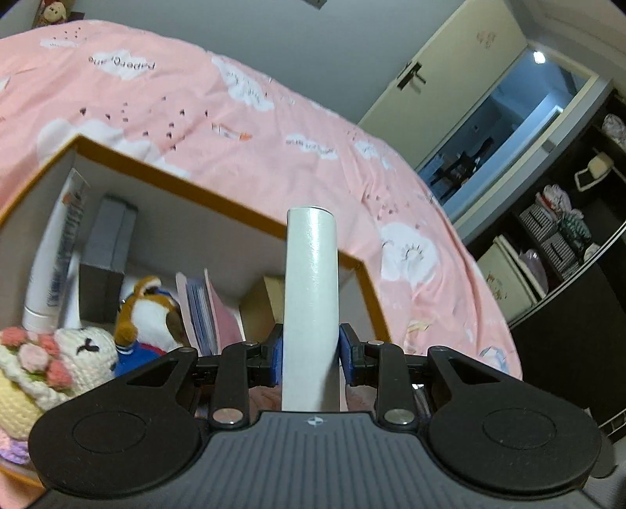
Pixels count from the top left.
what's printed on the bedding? white clouds with words and little marks
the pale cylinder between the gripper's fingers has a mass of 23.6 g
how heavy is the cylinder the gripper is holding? 23.6 g
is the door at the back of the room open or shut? open
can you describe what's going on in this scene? a black gripper is holding a pale cylinder upright in a bedroom, in front of an open box of small items like plush toys and a tube. behind it there's a bed with pink printed bedding, and further back a doorway and some dark shelves with things on them.
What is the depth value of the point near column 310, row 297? 13.6cm
